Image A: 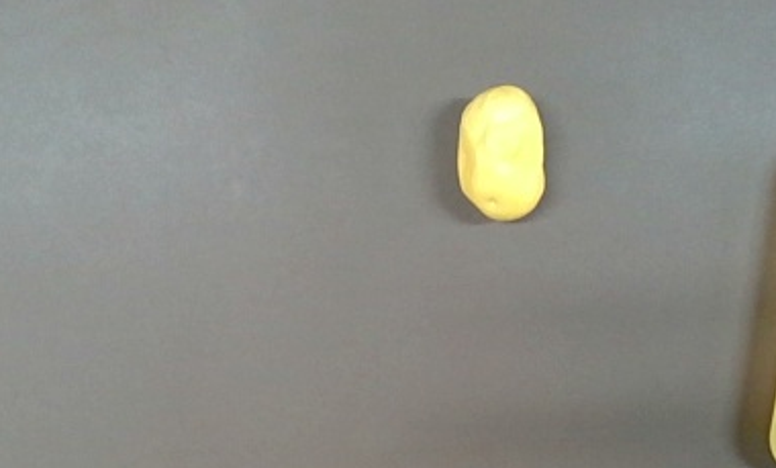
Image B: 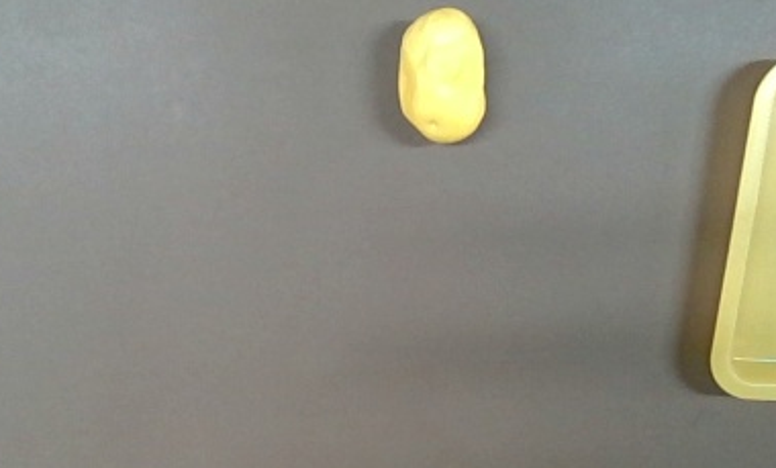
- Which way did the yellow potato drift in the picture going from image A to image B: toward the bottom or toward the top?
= toward the top
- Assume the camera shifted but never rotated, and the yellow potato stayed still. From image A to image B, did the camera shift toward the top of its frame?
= no
